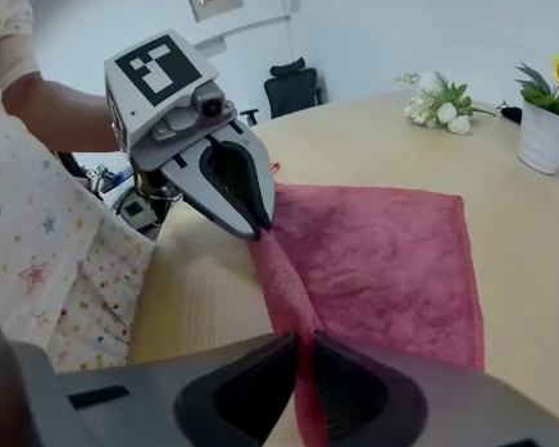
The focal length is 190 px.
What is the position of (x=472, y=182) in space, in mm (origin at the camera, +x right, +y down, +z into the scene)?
(242, -58, 175)

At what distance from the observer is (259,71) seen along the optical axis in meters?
1.75

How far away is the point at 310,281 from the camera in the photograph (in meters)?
0.15

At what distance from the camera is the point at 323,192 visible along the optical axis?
23.7 cm

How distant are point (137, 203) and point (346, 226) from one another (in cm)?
189.1

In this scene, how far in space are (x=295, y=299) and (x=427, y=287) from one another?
10.5 cm

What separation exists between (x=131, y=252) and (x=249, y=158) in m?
0.19

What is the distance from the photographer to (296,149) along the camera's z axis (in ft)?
1.25

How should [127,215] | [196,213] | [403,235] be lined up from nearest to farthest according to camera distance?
[403,235], [196,213], [127,215]

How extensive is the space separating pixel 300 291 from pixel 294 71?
6.992 ft

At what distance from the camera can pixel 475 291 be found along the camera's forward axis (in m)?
0.10

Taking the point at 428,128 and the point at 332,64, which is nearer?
the point at 428,128

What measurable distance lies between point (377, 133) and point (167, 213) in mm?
434

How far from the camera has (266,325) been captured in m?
0.14

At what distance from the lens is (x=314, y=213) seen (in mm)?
210

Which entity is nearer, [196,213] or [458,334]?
[458,334]

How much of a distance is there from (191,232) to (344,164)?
24.8 centimetres

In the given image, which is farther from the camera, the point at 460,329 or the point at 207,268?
the point at 207,268

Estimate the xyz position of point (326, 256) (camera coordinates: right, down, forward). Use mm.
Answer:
(40, 29, 162)

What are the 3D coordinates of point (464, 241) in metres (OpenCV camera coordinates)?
(0.164, 0.014, 0.127)

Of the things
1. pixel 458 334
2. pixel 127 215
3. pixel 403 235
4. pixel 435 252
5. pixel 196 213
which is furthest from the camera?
pixel 127 215

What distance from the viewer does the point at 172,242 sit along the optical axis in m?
0.27

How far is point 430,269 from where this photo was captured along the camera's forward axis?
12.7 centimetres
